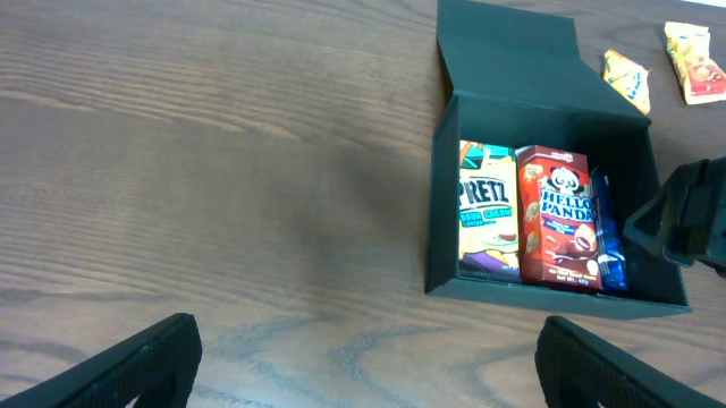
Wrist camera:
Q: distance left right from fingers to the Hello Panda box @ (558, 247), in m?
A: Looks like 0.175 meters right.
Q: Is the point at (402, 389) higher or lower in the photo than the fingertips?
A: The point at (402, 389) is lower in the photo.
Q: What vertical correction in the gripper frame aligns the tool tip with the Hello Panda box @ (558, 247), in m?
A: It's 0.109 meters down in the gripper's frame.
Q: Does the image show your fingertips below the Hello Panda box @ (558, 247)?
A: Yes.
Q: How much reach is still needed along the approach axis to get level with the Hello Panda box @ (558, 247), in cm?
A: The Hello Panda box @ (558, 247): 21.1 centimeters.
